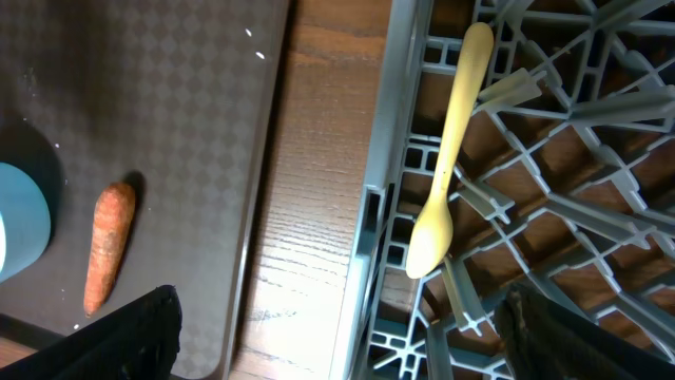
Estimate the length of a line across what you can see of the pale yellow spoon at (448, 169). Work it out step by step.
Physical span ≈ 15.3 cm
Edge pixels: (420, 277), (487, 26)
Apparent span = sqrt((487 - 420)^2 + (277 - 26)^2) = 260 px
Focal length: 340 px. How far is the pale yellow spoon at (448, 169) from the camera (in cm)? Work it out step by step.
Depth = focal length * physical span / apparent span = 340 * 15.3 / 260 = 20.0 cm
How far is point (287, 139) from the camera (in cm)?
25.5
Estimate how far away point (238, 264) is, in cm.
27.5
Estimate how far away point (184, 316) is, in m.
0.293
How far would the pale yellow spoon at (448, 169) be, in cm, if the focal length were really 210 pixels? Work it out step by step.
Depth = focal length * physical span / apparent span = 210 * 15.3 / 260 = 12.4 cm
